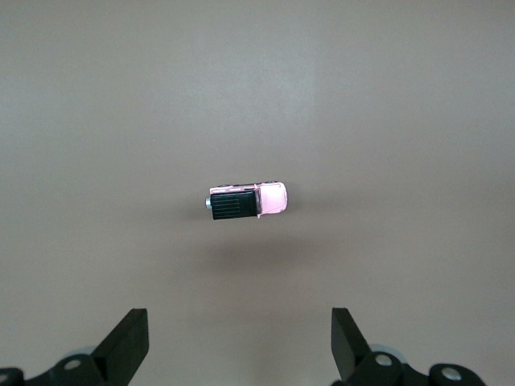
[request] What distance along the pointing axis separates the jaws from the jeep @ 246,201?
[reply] It's 0.327 meters.
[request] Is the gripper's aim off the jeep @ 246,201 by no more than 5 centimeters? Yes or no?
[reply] Yes.
